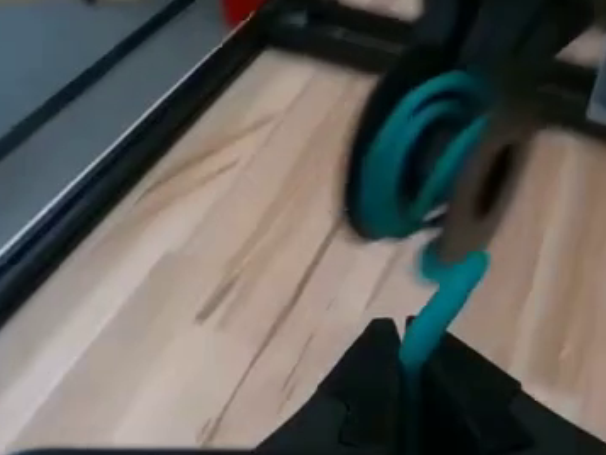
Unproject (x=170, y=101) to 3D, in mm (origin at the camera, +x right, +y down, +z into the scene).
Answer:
(-99, -95, 424)

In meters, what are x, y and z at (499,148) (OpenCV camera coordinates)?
(0.064, -0.026, 0.176)

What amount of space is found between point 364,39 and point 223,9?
182.3 cm

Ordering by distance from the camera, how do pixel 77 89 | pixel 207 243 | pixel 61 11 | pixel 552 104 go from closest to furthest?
1. pixel 207 243
2. pixel 552 104
3. pixel 77 89
4. pixel 61 11

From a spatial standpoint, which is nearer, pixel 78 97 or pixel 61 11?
pixel 78 97

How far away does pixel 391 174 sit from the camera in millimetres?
158

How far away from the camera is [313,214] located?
1.226ft

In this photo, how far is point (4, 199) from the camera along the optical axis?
1.518m

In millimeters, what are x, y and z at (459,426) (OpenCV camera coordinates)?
(18, 23, 63)

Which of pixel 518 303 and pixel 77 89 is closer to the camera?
pixel 518 303

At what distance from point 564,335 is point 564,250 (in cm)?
6.5

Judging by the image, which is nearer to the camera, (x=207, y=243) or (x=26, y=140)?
(x=207, y=243)

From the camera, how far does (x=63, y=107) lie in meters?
1.778

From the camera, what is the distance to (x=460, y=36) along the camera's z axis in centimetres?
18.0

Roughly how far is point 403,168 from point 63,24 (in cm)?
227.4

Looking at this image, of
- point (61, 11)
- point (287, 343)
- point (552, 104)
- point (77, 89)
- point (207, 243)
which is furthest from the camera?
point (61, 11)

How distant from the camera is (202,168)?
406 mm

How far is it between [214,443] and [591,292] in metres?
0.238

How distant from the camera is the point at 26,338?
0.317 meters

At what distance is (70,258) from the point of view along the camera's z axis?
1.161 feet

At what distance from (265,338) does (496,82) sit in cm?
19.6

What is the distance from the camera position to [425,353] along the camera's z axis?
0.277 ft
